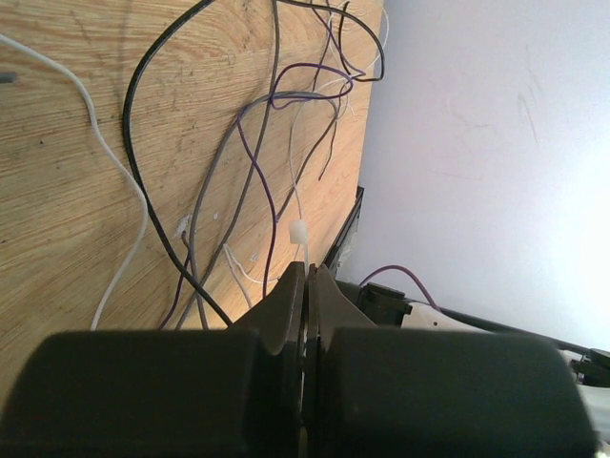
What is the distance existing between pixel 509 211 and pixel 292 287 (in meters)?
0.73

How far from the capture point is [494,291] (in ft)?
2.65

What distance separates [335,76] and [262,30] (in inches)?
7.53

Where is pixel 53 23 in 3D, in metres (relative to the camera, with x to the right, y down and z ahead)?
(-0.077, -0.063, 0.113)

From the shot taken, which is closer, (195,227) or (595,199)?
(195,227)

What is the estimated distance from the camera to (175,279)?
0.686 feet

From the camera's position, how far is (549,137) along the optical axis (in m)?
0.63

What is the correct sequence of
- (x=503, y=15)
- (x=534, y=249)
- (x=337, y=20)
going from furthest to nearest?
(x=534, y=249) > (x=503, y=15) > (x=337, y=20)

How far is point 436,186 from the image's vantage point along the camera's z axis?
0.74 meters

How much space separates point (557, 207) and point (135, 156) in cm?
75.3

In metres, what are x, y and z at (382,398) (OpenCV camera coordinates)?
(0.006, 0.014, 0.030)

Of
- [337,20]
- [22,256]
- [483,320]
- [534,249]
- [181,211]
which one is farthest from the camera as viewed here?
[483,320]

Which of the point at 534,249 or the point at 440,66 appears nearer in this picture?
the point at 440,66

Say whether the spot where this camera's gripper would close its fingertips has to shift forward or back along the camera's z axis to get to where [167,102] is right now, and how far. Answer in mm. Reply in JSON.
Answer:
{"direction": "forward", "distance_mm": 19}

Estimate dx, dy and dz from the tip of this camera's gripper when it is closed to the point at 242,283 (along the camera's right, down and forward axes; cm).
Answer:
(-4.5, 2.5, 15.3)

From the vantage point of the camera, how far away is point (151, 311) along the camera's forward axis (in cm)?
19.4

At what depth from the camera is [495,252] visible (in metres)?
0.77

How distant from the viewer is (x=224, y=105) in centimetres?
21.5

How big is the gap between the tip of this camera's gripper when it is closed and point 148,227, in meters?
0.08

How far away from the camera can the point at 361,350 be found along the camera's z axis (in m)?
0.03

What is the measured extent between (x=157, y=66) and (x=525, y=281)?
32.58 inches

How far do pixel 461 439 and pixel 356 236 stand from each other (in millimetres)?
839

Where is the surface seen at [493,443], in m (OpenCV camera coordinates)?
(0.014, 0.016, 0.028)

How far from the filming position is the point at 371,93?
0.69 meters

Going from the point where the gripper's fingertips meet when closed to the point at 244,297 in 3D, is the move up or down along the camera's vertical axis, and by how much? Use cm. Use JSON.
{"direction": "down", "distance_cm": 3.8}

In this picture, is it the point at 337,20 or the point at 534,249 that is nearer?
the point at 337,20

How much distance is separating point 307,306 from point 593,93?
0.71 meters
